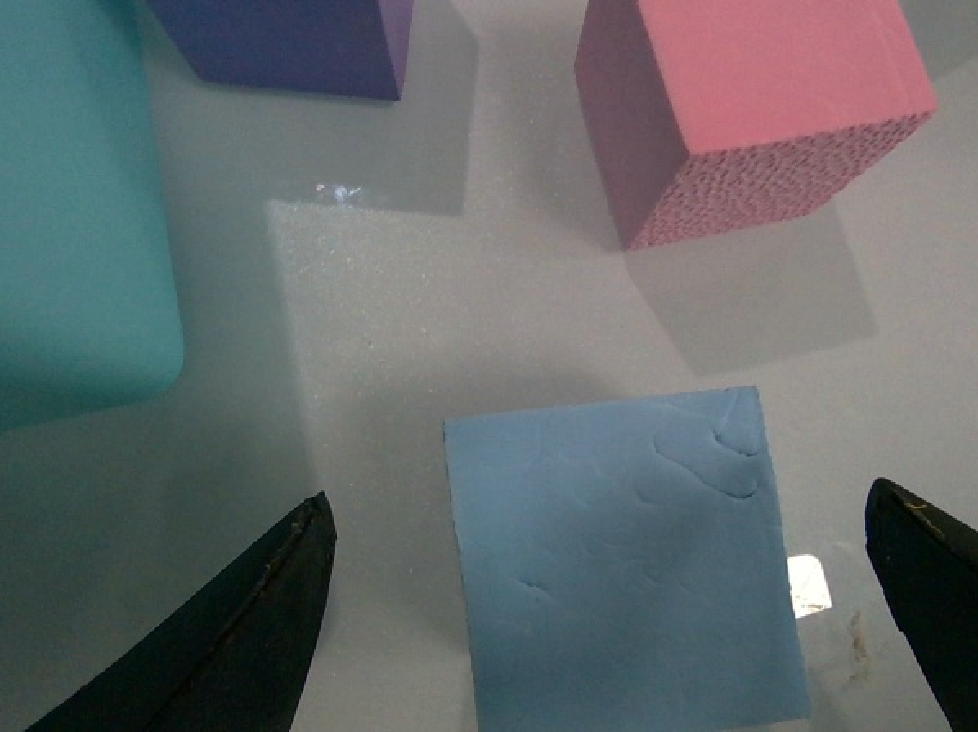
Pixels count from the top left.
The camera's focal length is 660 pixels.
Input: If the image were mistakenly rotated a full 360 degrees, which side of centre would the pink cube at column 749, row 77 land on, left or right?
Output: right
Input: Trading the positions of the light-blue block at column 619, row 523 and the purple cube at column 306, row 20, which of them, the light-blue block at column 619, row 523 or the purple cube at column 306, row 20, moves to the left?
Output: the light-blue block
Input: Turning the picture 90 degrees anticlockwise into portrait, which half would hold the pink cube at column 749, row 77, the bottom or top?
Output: top
